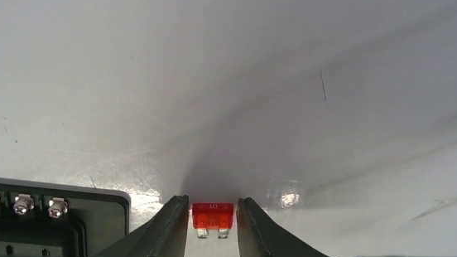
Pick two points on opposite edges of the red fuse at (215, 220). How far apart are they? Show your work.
Physical size ≈ 1.8 cm
Endpoints: (193, 220), (232, 220)
Apparent size = 232 - 193 = 39 px
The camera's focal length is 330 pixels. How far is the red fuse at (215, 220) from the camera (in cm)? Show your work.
Depth = focal length · physical size / apparent size = 330 · 1.8 / 39 = 15.2 cm
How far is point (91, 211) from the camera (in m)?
0.148
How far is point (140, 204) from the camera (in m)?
0.152
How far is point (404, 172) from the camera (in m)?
0.146
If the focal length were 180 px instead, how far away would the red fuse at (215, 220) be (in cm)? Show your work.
Depth = focal length · physical size / apparent size = 180 · 1.8 / 39 = 8.3 cm
